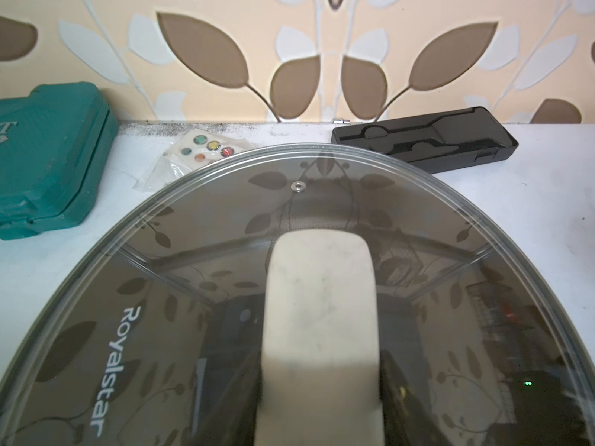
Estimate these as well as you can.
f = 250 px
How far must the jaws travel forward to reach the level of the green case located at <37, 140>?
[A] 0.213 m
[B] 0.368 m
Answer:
[A] 0.213 m
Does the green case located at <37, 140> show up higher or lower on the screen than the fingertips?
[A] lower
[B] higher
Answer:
[B] higher
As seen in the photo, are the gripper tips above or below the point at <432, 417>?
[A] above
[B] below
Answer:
[A] above
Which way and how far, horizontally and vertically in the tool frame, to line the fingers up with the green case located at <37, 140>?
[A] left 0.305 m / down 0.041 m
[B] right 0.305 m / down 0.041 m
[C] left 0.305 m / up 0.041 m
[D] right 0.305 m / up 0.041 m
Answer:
[C] left 0.305 m / up 0.041 m
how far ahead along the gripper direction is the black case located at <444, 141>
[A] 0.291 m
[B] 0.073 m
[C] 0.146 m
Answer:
[A] 0.291 m
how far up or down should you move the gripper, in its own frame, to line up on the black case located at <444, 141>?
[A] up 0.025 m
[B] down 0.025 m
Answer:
[A] up 0.025 m
